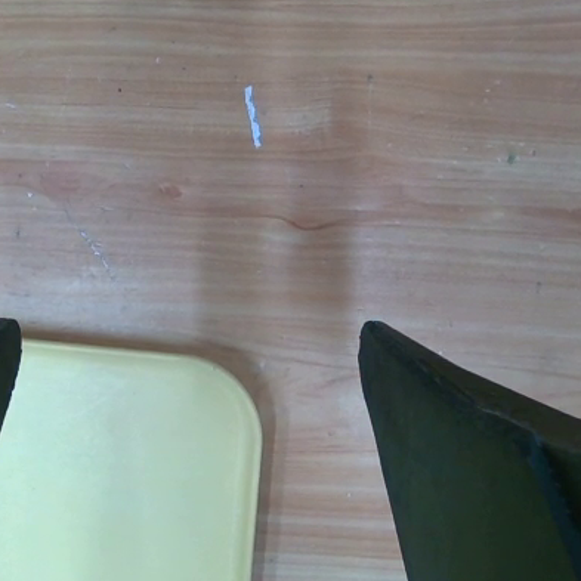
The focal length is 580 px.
> So how far away from us is the yellow tray at <116, 515> in this picture (centimetres)?
The camera is 25.8 cm from the yellow tray at <116, 515>.
> How far should the hand move laterally to line up with the yellow tray at <116, 515> (centimetres)?
Should be 3.7 cm to the left.
